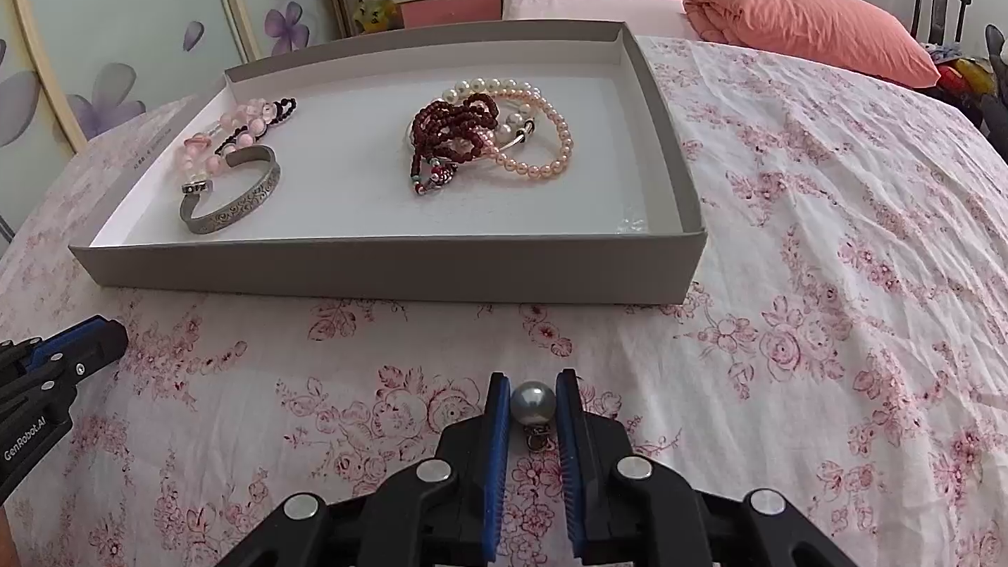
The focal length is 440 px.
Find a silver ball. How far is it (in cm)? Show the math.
Pixel: (532, 403)
Edges: (532, 381), (532, 426)
Apparent span = 426 - 381 = 45 px
Actual span: about 1.3 cm
Depth = focal length * actual span / apparent span = 440 * 1.3 / 45 = 12.7 cm
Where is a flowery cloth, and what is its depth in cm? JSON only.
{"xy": [880, 346], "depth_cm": 12.8}
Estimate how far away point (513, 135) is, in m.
0.208
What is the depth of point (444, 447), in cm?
8.8
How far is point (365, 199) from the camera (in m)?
0.190
